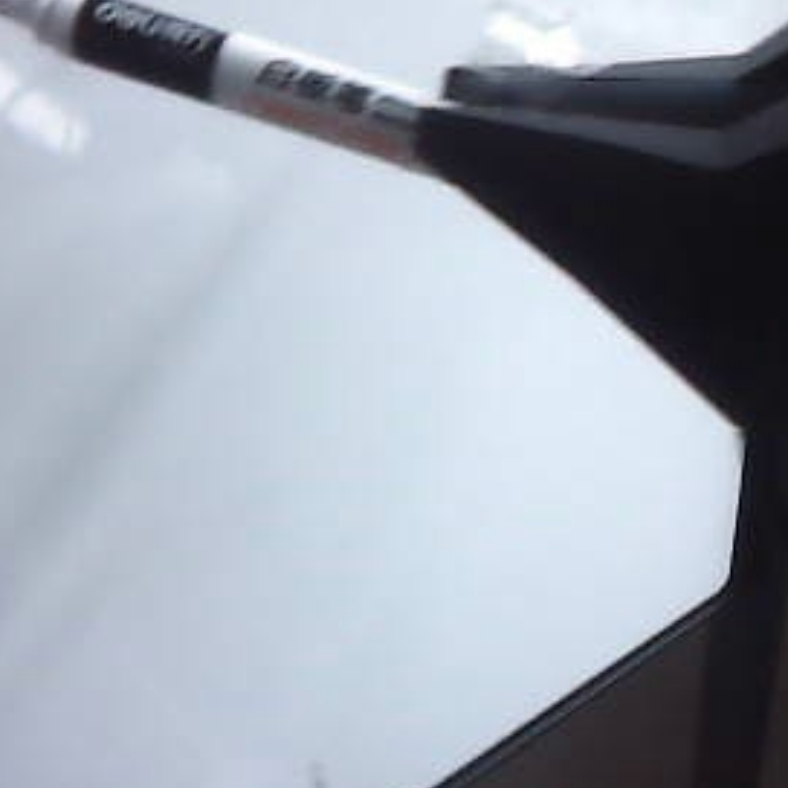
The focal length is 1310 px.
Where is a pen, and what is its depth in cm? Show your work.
Location: (239, 73)
Edges: (174, 91), (195, 25)
Apparent span = √((195 − 174)² + (91 − 25)²) = 69 px
Physical span ≈ 1.3 cm
Depth = focal length × physical span ÷ apparent span = 1310 × 1.3 ÷ 69 = 24.7 cm
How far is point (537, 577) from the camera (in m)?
0.60
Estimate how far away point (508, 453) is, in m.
0.55
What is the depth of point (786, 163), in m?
0.22
